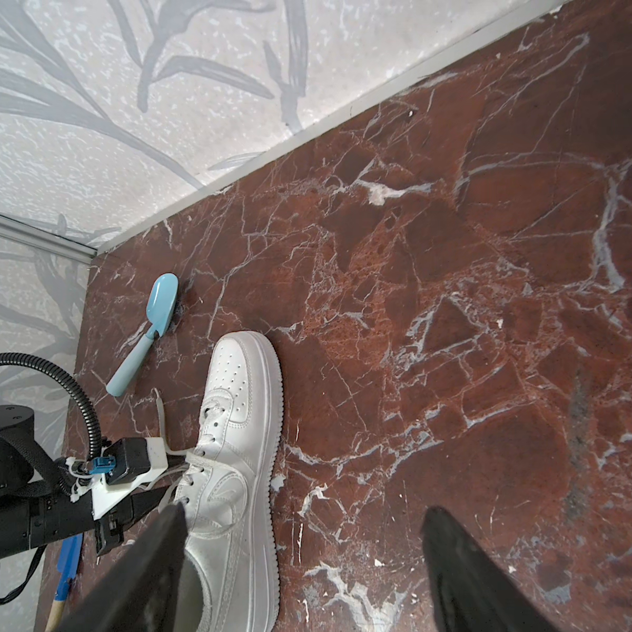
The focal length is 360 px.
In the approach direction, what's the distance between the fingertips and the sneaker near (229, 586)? Still 4.3 in.
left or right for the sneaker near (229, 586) Left, as far as I can tell.
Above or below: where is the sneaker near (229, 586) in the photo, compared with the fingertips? The sneaker near (229, 586) appears below the fingertips in the photo.
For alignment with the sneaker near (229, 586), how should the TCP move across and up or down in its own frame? Move 2.2 in to the left and 9.2 in down.
